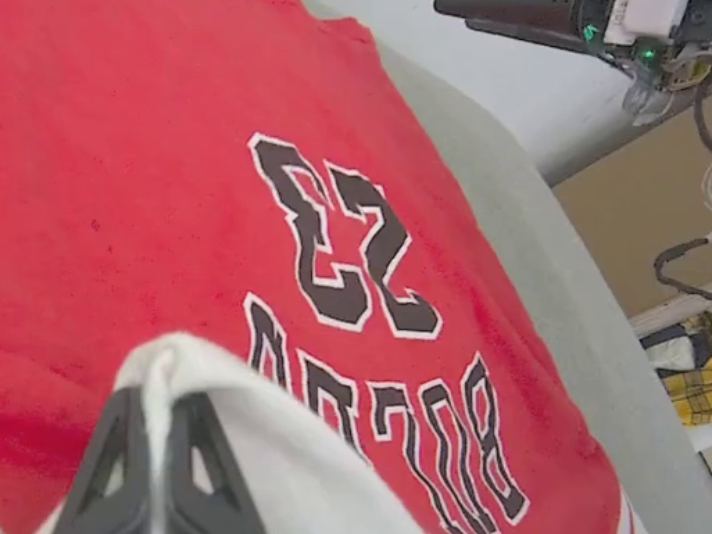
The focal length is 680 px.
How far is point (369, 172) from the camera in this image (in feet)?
1.029

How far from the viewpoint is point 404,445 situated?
0.756ft

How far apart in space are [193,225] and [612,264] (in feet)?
3.671

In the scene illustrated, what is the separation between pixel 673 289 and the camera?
46.36 inches

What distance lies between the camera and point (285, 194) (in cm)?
24.3

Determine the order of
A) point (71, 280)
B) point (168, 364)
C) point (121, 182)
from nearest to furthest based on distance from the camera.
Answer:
point (168, 364) < point (71, 280) < point (121, 182)

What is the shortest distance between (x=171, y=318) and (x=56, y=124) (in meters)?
0.060

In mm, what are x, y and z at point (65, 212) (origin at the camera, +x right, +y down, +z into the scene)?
(-70, -14, 157)

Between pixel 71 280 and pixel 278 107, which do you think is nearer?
pixel 71 280

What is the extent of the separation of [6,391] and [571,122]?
115.9cm

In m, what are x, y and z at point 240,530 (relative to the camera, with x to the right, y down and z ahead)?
(-0.012, 0.028, 0.071)

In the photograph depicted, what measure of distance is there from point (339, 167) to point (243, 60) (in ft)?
0.193

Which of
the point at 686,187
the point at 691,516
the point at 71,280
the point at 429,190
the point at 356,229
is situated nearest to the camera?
the point at 71,280

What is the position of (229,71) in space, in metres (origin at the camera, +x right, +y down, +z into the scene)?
(-0.049, -0.076, 0.266)

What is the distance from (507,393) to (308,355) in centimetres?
13.4

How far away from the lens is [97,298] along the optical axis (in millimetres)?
151

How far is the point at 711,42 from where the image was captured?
348mm

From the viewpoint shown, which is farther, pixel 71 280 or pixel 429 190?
pixel 429 190

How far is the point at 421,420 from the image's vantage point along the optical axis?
0.810 ft

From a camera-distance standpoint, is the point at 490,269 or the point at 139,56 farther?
the point at 490,269

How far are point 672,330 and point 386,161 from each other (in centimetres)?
143.6

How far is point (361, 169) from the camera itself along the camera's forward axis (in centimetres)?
30.8

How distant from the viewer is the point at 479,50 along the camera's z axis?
89.8 cm
